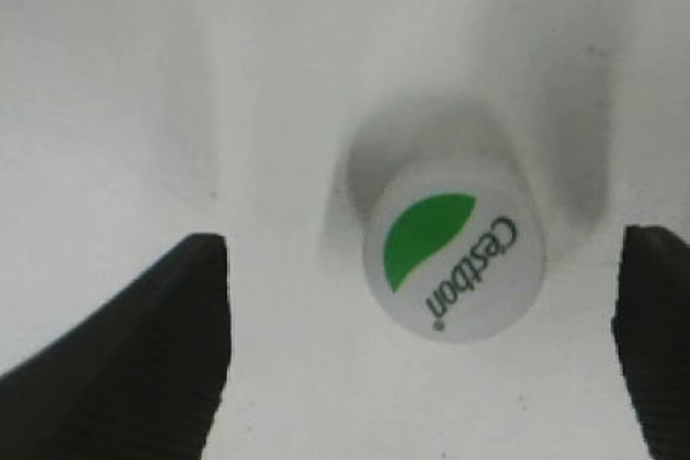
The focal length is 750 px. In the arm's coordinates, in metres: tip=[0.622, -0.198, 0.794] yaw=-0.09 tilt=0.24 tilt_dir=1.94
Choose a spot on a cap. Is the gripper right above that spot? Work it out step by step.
Cap: pixel (453, 255)
Going straight down, the gripper lands at: (428, 275)
Offset right in the image ≈ 0.005 m
Offset up in the image ≈ 0.003 m
Image right, in the arm's axes = (cos(yaw), sin(yaw)) = (cos(-0.09), sin(-0.09)) = (0.996, -0.090)
Image up, in the arm's axes = (-sin(yaw), cos(yaw)) = (0.090, 0.996)
Move = offset right × image right + offset up × image up = 0.005 × (0.996, -0.090) + 0.003 × (0.090, 0.996) = (0.005, 0.003) m
Target = tip + move = (0.622, -0.198) + (0.005, 0.003) = (0.627, -0.195) m
Distance to move = √(0.005² + 0.003²) = 0.006 m
Lined up (within 0.02 m)? 0.006 < 0.02, so yes
